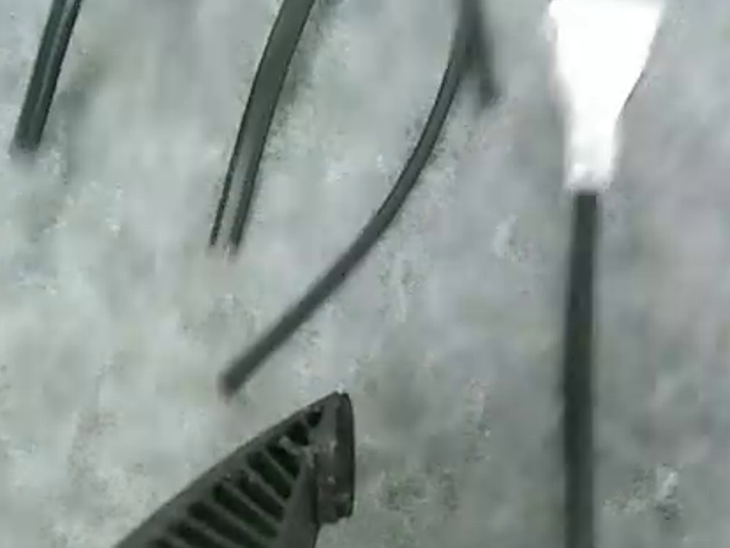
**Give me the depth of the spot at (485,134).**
about 15.9 centimeters

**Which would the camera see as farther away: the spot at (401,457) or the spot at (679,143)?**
the spot at (679,143)

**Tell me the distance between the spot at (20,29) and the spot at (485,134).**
about 8.6 centimeters

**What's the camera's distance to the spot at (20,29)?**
about 14.4 centimeters

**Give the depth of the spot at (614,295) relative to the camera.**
about 15.8 centimeters

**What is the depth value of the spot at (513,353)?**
about 15.1 centimeters

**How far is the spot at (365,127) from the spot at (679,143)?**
about 6.9 centimeters

